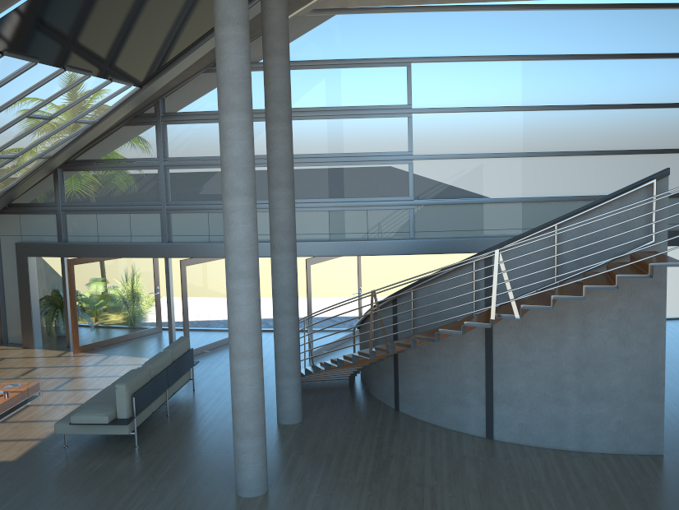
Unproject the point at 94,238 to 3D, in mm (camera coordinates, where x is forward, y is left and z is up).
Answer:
(15406, 5107, 355)

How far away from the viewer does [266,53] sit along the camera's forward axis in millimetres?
10162

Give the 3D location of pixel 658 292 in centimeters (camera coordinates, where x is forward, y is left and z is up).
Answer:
(893, -396, -47)

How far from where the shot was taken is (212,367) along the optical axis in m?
14.0

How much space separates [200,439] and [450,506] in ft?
12.8

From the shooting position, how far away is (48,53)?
9682mm

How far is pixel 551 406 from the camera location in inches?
372

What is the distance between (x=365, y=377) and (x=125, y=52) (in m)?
6.47

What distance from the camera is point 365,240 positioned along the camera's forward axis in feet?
46.3

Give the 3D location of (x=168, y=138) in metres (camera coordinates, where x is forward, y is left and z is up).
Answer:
(14.70, 3.41, 2.33)

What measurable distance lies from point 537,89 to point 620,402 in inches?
276

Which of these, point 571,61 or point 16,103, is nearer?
point 16,103

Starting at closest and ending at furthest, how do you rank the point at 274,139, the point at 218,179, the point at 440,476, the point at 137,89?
the point at 440,476
the point at 274,139
the point at 137,89
the point at 218,179

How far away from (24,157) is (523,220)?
31.1 ft

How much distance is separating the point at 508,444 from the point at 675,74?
28.5 ft

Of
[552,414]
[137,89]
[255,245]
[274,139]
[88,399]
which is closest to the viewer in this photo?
[255,245]

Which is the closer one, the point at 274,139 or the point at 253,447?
the point at 253,447

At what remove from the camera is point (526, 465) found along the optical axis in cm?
905

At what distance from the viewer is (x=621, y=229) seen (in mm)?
8905

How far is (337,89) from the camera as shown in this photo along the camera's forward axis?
46.1 ft

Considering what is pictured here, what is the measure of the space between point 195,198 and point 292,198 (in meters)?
4.84

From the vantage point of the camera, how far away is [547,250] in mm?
9220

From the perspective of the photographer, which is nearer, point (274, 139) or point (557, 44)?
point (274, 139)
